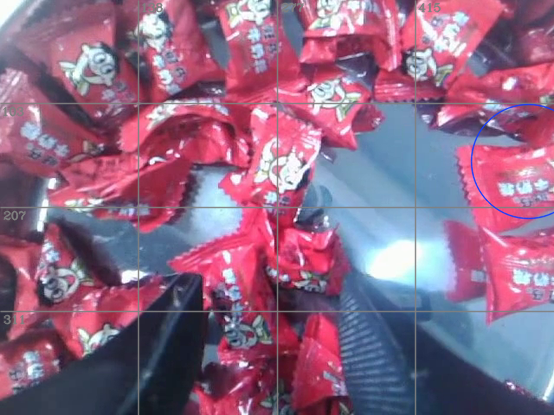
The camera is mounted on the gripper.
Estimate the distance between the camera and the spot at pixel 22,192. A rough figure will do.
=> approx. 136 millimetres
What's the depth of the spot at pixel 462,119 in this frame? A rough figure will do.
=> approx. 136 millimetres
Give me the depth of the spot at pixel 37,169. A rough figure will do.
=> approx. 129 millimetres
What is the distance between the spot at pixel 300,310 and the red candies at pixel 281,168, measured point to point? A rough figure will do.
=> approx. 49 millimetres
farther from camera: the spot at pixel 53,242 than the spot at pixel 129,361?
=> yep
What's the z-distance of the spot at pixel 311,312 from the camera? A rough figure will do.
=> approx. 141 millimetres
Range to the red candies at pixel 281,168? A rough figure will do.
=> approx. 128 millimetres
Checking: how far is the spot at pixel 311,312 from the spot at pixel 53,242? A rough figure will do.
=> approx. 85 millimetres
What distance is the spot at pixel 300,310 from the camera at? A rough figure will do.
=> approx. 142 millimetres
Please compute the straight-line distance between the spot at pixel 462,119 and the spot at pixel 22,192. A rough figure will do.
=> approx. 141 millimetres
